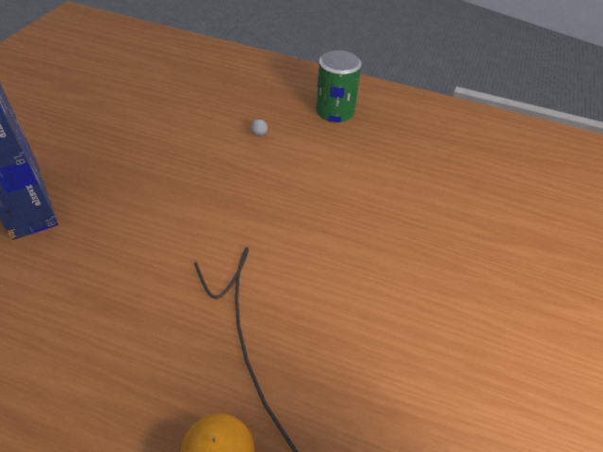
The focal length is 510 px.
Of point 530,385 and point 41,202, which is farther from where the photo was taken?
point 41,202

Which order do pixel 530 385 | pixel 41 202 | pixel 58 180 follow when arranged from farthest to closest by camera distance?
pixel 58 180 → pixel 41 202 → pixel 530 385

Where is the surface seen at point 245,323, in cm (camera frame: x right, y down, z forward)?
(-7.2, 12.5, 65.3)

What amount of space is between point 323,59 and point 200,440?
643 millimetres

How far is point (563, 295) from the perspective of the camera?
2.292 ft

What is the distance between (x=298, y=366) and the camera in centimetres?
61.6

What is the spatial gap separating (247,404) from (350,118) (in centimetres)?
56.2

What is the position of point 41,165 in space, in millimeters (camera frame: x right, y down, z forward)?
(-421, -99, 835)

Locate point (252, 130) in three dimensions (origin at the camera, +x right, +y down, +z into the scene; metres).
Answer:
(-0.087, -0.168, 0.894)

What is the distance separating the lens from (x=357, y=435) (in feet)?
1.85

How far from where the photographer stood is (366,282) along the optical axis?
70.3cm

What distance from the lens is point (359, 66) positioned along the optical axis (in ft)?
2.86

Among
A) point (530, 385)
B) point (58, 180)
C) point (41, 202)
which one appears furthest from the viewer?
point (58, 180)

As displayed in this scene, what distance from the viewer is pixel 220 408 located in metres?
0.58

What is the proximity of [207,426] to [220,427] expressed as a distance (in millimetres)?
13

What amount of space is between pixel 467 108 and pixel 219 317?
0.65 metres

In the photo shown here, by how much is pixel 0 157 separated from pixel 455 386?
0.62 m

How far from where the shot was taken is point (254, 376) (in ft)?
1.98

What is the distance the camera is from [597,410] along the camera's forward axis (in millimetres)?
590

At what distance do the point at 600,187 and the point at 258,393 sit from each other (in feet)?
2.20

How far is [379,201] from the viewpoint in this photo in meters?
0.81

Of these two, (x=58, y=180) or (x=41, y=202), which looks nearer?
(x=41, y=202)
